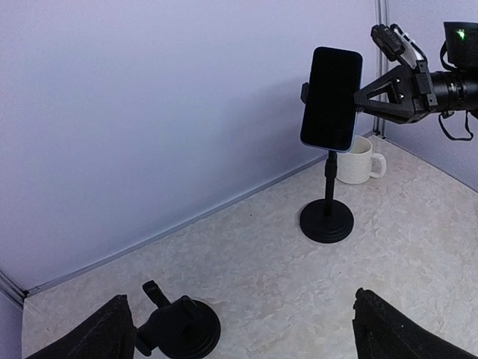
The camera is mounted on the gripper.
Tell me whether the phone at <336, 72> sits left of the fingers. no
Would a 70 centimetres advance of the TCP along its approach vector fall short of the phone at <336, 72>? no
What vertical jog, in the gripper frame, puts the fingertips in line with the phone at <336, 72>? Report lengths in centimeters. Digits only. Count down as positive. -7.6
